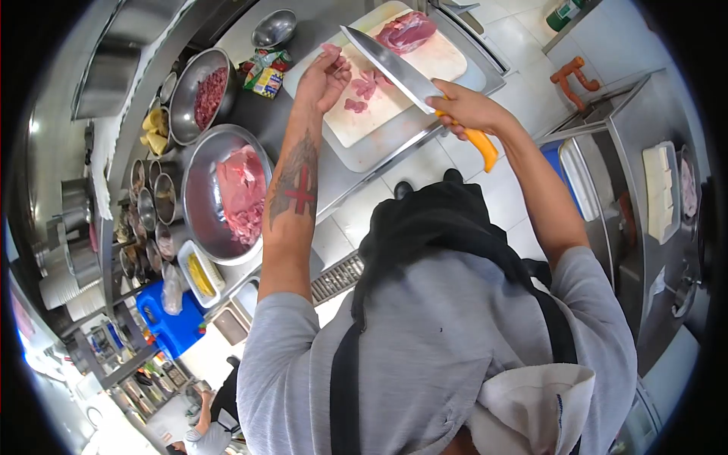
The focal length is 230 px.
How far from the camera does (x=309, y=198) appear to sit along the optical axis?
364 millimetres

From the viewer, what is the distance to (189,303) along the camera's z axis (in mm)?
733

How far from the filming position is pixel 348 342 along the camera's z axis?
0.669 ft

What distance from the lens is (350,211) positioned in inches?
58.35

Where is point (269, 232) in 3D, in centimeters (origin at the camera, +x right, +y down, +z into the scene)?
(-14.3, -0.5, 33.8)

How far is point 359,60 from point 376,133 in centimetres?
19.6

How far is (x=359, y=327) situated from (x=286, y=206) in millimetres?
214

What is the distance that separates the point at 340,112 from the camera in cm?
46.5

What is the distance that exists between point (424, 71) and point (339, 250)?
4.289 feet

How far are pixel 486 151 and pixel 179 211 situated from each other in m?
0.857

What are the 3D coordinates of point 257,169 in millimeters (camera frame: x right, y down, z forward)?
(-251, -158, 500)

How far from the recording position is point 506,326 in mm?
170

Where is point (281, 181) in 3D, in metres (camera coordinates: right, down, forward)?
(-0.127, -0.085, 0.340)

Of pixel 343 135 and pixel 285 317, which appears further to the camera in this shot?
pixel 343 135

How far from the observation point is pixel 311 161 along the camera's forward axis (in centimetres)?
35.8

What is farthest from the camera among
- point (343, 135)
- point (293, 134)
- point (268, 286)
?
point (343, 135)

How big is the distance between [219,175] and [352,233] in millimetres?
1090

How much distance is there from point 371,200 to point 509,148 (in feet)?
3.850

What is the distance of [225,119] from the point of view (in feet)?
1.784

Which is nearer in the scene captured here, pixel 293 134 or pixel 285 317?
pixel 285 317

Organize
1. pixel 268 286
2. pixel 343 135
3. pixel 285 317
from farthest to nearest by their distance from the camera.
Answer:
pixel 343 135
pixel 268 286
pixel 285 317

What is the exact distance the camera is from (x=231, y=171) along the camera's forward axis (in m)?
0.493
